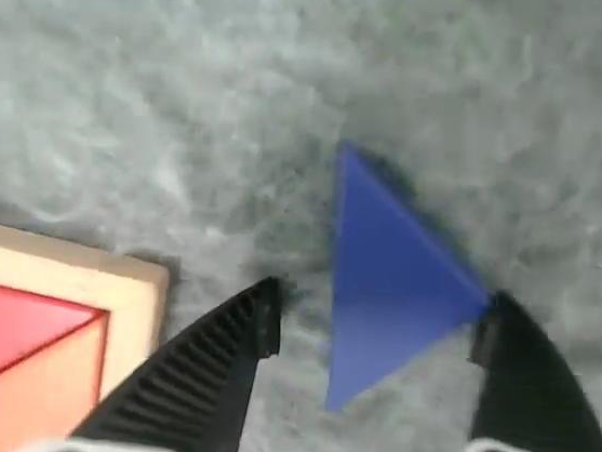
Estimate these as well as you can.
- So how far away from us is point [336, 264] in this picture?
- Roughly 4.5 inches
- Determine the distance from the table at [500, 90] to the blue triangle at [387, 269].
- Roughly 1.8 inches
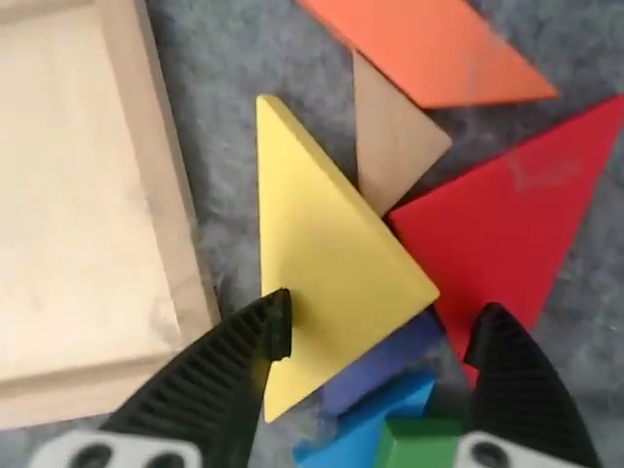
- So how far away from us is the flat yellow wooden triangle at [322, 253] in this picture?
- Roughly 4.5 inches
- Determine the distance from the flat yellow wooden triangle at [322, 253] to point [547, 399].
- Roughly 2.3 inches
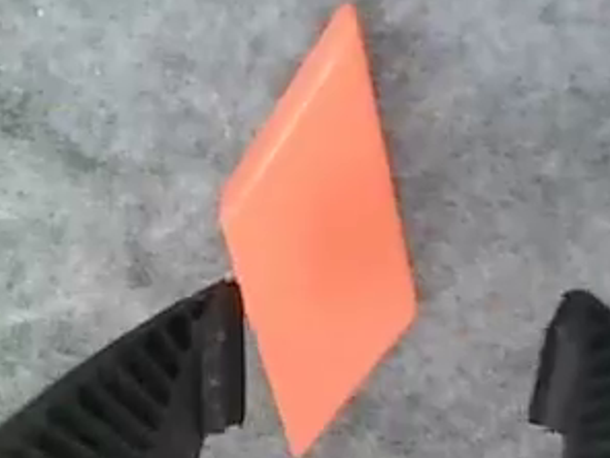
- So how far away from us is the orange parallelogram at [318, 227] in this picture?
- Roughly 5.3 inches
- Determine the distance from point [64, 232] to point [483, 380].
- Roughly 2.9 inches
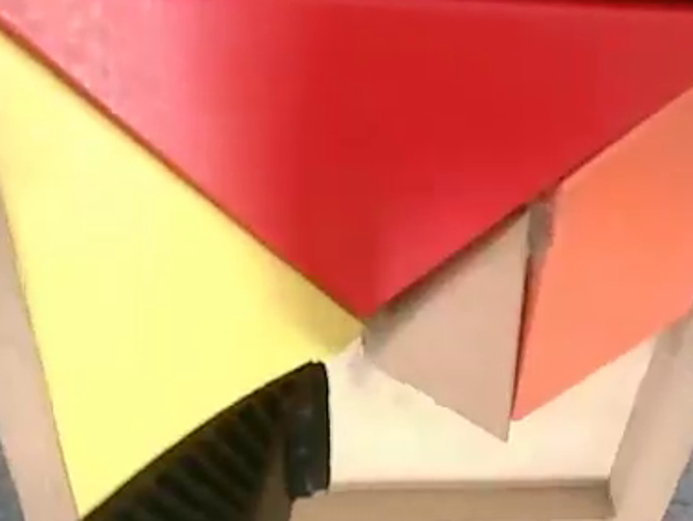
- So how far away from us is the yellow triangle at [121, 298] in this picture?
- Roughly 4.8 inches
- Determine the distance from point [376, 281] to the yellow triangle at [121, 298].
- Roughly 1.5 inches
